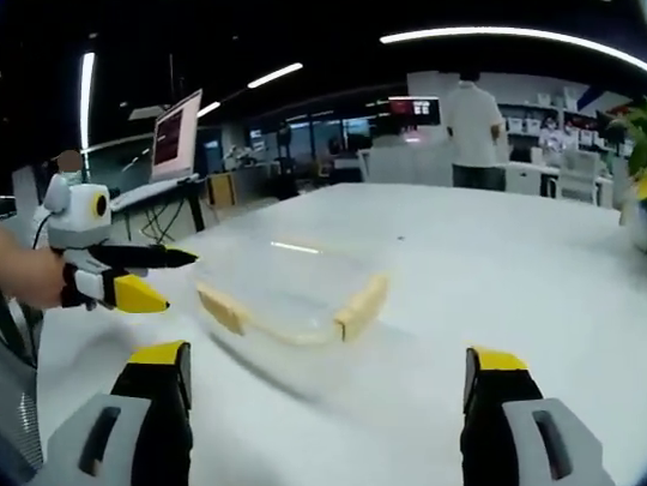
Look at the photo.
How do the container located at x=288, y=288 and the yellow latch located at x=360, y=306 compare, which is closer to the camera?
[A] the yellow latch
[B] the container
A
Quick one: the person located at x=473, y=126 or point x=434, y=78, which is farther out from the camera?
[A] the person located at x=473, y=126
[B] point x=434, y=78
B
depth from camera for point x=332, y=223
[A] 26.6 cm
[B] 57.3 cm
B
